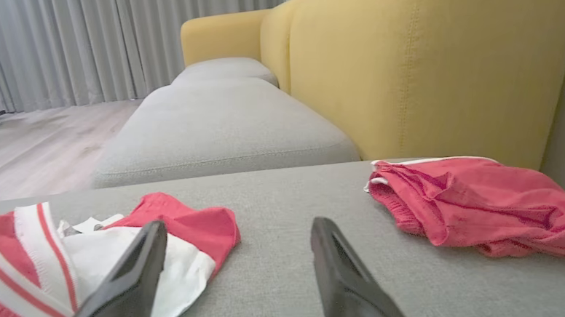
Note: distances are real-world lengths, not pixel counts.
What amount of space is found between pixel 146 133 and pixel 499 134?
27.74 inches

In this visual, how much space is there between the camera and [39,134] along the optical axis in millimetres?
2492

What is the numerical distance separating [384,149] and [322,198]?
368 mm

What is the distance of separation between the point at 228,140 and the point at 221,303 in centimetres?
52.4

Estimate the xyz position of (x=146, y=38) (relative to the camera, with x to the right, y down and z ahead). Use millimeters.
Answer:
(-1353, -1193, 3570)

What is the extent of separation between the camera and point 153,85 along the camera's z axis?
12.117ft

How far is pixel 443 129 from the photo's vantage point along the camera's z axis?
687 mm

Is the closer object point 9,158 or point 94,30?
point 9,158

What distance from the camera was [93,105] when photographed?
353.4 centimetres

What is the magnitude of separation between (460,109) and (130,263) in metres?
0.693

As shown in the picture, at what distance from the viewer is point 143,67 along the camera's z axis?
364.2cm

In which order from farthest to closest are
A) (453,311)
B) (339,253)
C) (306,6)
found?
(306,6), (453,311), (339,253)

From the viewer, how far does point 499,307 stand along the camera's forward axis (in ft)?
0.822

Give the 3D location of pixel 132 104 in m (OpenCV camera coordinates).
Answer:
(-1.430, -0.525, 3.352)

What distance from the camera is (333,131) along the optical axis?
0.812 m

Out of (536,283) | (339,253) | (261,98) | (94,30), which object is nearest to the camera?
(339,253)

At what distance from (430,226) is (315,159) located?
0.438 meters

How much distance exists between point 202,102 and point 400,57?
584mm

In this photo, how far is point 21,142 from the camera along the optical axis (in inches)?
89.60

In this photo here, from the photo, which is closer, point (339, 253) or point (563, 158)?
point (339, 253)

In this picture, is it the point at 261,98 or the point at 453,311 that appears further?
the point at 261,98

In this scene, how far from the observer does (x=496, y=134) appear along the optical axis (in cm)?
70.1

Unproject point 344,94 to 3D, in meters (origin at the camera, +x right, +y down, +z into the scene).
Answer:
(0.145, -0.152, 0.921)
